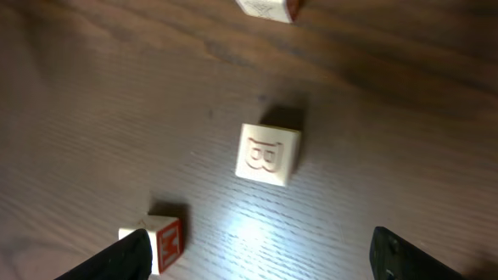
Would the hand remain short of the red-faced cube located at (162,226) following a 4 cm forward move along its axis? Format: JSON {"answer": true}
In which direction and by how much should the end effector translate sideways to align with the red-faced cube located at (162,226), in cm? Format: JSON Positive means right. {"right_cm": -6.5}
